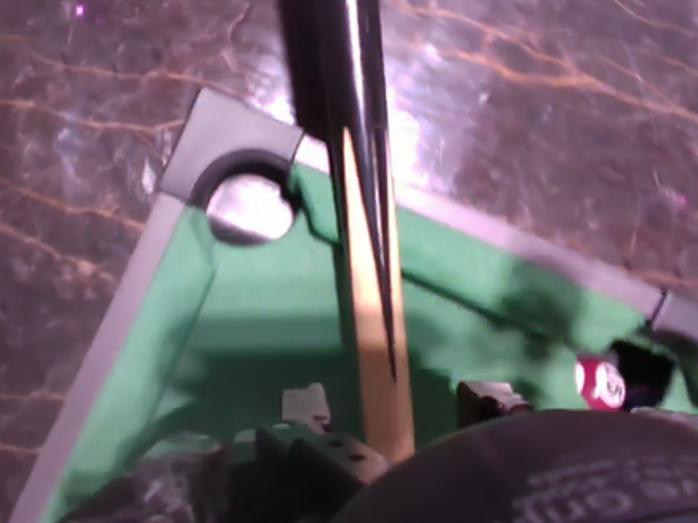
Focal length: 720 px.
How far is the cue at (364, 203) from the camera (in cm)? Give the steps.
Real size ≈ 1.7 cm
Opposite edges: (337, 206), (392, 201)
Apparent size = √((392 - 337)² + (206 - 201)²) = 55 px
Distance = focal length × real size / apparent size = 720 × 1.7 / 55 = 22.3 cm
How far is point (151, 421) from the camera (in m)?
0.26
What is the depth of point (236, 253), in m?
0.26
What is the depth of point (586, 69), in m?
0.31
